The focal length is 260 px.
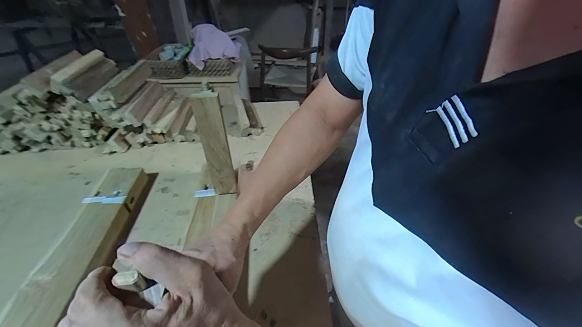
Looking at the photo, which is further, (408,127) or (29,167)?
(29,167)

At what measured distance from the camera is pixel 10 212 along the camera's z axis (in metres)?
0.63

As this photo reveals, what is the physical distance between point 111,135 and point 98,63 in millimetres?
236

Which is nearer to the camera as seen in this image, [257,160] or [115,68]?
[257,160]

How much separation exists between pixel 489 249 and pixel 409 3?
0.681 ft

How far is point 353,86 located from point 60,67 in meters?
0.84

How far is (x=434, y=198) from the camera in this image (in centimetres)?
20.7

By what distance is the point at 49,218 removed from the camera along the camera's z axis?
0.60 meters

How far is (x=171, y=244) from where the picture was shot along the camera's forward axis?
1.729 ft

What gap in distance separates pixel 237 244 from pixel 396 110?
22.8cm

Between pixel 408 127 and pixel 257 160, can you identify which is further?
pixel 257 160

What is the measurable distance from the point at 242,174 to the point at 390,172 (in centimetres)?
47.4

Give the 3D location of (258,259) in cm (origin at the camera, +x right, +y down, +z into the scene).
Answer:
(-6.2, 18.1, 49.3)

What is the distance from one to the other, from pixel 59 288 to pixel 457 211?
1.895 ft

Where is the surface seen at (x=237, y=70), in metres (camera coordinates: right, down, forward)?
(-0.356, -0.622, 1.752)

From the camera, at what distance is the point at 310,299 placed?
1.447 feet

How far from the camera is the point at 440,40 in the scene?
0.620 feet

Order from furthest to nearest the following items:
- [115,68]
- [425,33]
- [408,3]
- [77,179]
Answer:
1. [115,68]
2. [77,179]
3. [408,3]
4. [425,33]

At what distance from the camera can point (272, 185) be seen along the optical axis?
0.37 metres

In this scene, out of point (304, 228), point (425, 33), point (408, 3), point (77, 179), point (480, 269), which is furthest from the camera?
point (77, 179)

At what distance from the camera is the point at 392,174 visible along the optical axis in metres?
0.24

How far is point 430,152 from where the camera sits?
0.676ft

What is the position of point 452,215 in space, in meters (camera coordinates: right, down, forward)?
(0.119, 0.039, 0.193)
